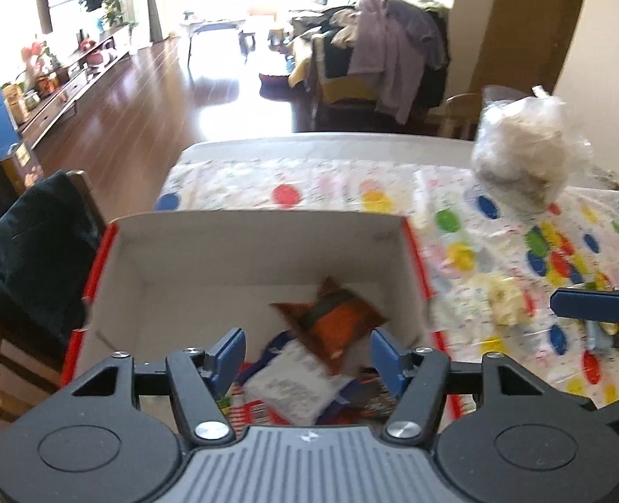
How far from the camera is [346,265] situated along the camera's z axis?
0.334 m

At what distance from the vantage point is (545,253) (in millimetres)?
416

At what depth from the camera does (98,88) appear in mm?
2518

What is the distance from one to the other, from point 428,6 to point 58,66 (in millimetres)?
2828

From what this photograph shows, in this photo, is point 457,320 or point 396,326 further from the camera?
point 457,320

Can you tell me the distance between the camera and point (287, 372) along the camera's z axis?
0.246 meters

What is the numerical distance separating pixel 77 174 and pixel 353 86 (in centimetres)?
165.8

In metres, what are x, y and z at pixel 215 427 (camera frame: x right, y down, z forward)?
(-0.020, 0.037, 0.059)

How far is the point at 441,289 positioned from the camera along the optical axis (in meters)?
0.365

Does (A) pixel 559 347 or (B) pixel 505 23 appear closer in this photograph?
(A) pixel 559 347

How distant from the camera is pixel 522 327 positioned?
1.097 feet

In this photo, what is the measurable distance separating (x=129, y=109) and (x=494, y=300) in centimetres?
275.7

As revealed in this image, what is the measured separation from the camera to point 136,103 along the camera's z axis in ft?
7.310

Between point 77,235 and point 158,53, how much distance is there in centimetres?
382.7

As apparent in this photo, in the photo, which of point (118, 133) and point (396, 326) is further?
point (118, 133)

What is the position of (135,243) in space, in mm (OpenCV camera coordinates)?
(-170, -9, 290)

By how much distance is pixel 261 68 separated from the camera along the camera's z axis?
7.553ft

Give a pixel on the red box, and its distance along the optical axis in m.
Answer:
[417,271], 0.253 m
